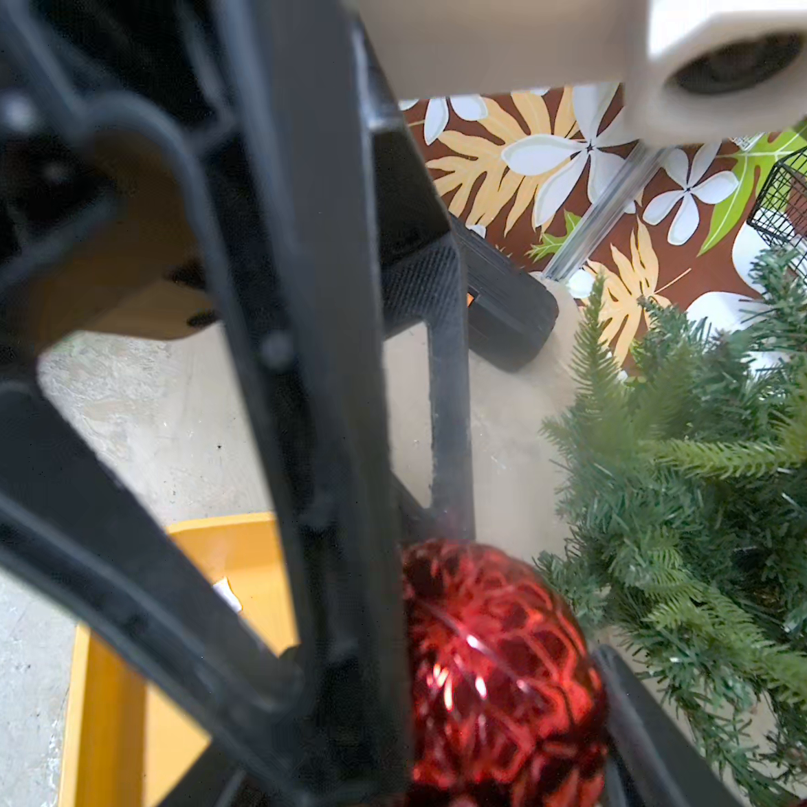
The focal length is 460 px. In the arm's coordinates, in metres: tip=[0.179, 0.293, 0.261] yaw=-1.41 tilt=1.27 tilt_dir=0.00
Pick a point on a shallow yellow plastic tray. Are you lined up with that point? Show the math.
Shallow yellow plastic tray: at (133, 743)
Going straight down, the gripper lands at: (447, 675)
Gap right in the image ≈ -0.059 m
Gap up in the image ≈ 0.022 m (as if seen from straight overhead; perspective puts the point's pixel below the landing spot)
Image right, in the arm's axes = (cos(yaw), sin(yaw)) = (cos(-1.41), sin(-1.41)) = (0.160, -0.987)
Image up, in the arm's axes = (-sin(yaw), cos(yaw)) = (0.987, 0.160)
Move = gap right * image right + gap up * image up = -0.059 * (0.160, -0.987) + 0.022 * (0.987, 0.160) = (0.012, 0.062) m
New position = tip + move = (0.179, 0.293) + (0.012, 0.062) = (0.191, 0.355) m
Distance to move = sqrt(0.012^2 + 0.062^2) = 0.063 m
Lined up (within 0.02 m)? 0.063 >= 0.02, so no
